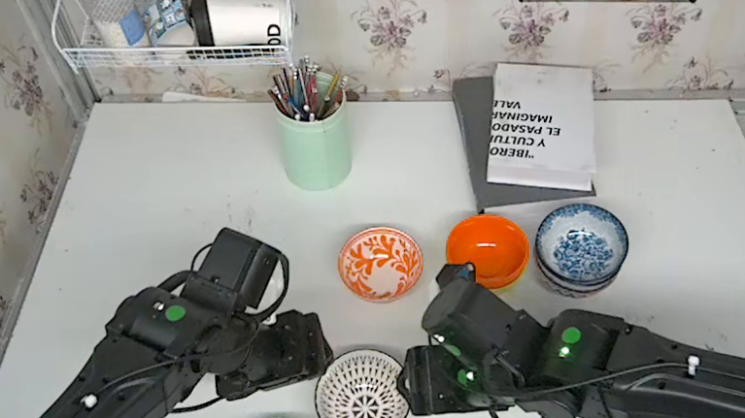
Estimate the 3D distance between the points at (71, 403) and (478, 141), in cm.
74.6
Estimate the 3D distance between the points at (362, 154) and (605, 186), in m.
0.389
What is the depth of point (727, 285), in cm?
98.1
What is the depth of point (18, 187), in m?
1.072
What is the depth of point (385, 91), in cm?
126.7
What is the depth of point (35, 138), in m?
1.120
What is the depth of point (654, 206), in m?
1.081
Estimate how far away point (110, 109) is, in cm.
123.1
